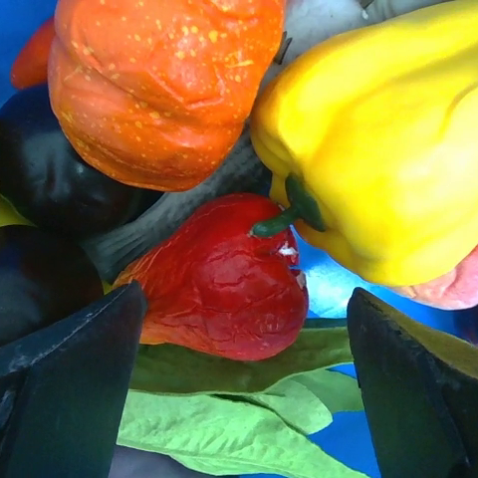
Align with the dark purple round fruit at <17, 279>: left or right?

Left.

